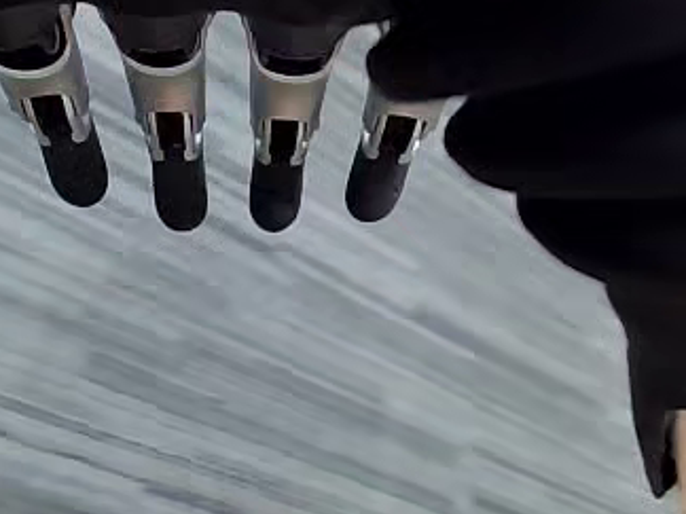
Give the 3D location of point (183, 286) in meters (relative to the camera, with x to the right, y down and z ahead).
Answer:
(-0.184, 0.035, 0.725)

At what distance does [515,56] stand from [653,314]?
41 mm

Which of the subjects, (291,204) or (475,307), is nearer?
(291,204)

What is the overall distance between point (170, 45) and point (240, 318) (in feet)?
2.048

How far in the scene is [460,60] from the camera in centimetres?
8.0

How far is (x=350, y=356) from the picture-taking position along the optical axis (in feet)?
2.597

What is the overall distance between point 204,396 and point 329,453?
6.46 inches

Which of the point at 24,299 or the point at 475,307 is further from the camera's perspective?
the point at 475,307

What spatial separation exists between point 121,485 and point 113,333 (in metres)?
0.158

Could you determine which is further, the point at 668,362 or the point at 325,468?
the point at 325,468

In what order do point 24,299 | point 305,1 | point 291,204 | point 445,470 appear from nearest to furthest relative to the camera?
point 305,1, point 291,204, point 24,299, point 445,470

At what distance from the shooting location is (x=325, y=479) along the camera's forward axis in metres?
0.725

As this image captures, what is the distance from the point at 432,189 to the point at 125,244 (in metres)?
0.437

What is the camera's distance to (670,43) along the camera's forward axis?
2.59 inches

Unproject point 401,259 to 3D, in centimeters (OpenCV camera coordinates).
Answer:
(7.7, 0.4, 86.8)

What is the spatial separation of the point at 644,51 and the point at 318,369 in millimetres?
719

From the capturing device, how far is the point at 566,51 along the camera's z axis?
0.233 ft

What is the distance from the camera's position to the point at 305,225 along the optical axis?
82.3 centimetres

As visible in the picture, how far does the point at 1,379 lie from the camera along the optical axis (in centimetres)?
60.0

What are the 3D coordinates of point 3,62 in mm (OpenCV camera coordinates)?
(-71, -40, 133)

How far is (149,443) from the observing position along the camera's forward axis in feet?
2.126

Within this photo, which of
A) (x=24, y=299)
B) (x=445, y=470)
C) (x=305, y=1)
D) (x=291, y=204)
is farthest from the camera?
(x=445, y=470)

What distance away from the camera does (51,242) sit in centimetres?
66.8
